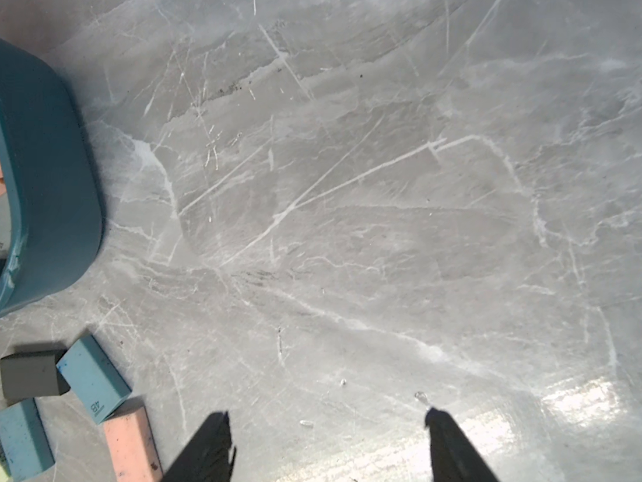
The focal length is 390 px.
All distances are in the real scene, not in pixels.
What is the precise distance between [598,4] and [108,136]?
277 millimetres

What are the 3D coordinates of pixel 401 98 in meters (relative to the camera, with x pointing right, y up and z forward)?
(0.042, 0.070, 0.200)

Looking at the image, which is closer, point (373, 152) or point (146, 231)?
point (373, 152)

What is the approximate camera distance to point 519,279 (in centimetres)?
19.2

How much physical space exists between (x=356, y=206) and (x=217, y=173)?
8.4 cm

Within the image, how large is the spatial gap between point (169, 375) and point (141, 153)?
0.416 ft

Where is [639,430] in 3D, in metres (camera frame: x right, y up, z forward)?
(0.147, -0.081, 0.184)

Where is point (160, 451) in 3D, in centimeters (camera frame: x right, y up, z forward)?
(-9.8, -11.8, 25.0)

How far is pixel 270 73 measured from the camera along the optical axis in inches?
8.55

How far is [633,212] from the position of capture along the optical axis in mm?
178

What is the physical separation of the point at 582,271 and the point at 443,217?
0.223 ft

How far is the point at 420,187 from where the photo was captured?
20.1 centimetres

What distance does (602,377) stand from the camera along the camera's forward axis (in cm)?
18.6

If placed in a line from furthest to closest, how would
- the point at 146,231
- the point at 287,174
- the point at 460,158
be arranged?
the point at 146,231, the point at 287,174, the point at 460,158

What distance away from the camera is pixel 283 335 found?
22.5 cm

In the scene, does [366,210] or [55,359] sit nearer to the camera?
[366,210]

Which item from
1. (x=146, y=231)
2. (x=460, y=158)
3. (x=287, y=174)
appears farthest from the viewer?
(x=146, y=231)

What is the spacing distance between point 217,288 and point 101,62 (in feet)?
0.501

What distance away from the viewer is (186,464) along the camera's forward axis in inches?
3.15

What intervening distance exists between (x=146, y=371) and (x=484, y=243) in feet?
0.688

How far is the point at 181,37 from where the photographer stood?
22.9 centimetres

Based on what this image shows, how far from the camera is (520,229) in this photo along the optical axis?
190mm

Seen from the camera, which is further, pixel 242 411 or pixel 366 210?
pixel 242 411
